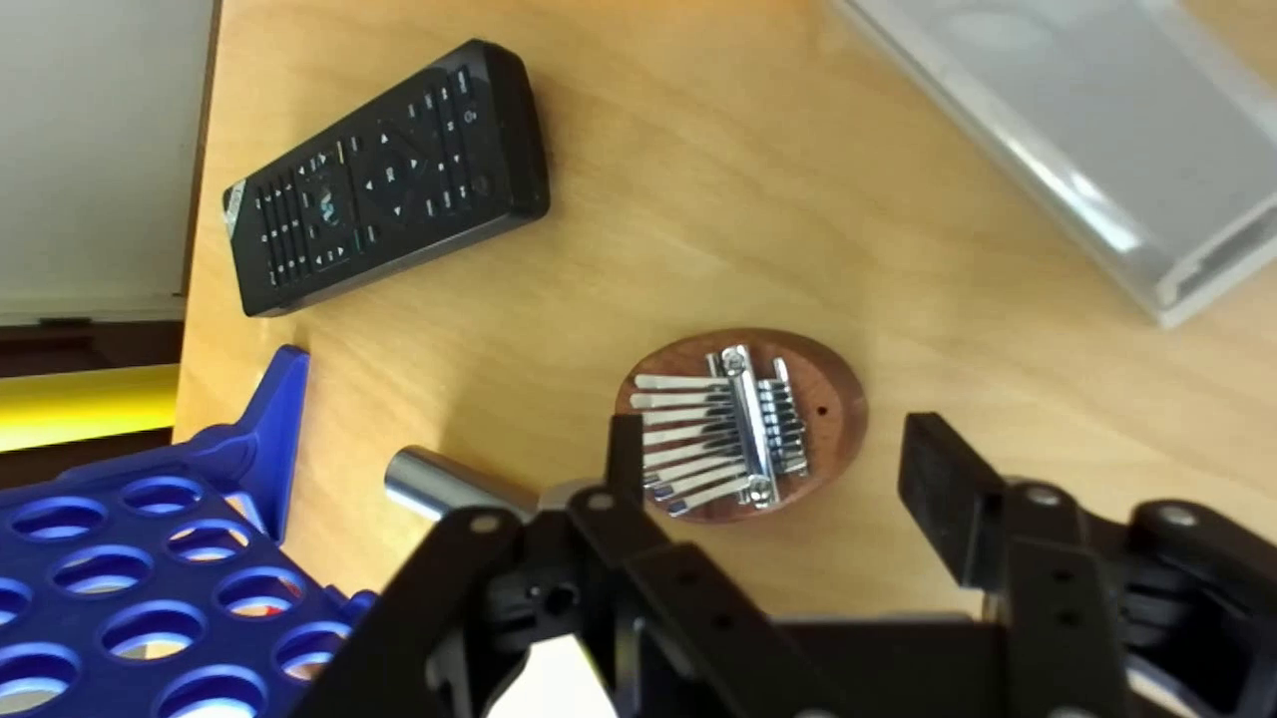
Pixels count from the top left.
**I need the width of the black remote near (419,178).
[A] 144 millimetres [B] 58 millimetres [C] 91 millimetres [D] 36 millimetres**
B

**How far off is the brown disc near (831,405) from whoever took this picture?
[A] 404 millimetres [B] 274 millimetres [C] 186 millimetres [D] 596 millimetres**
C

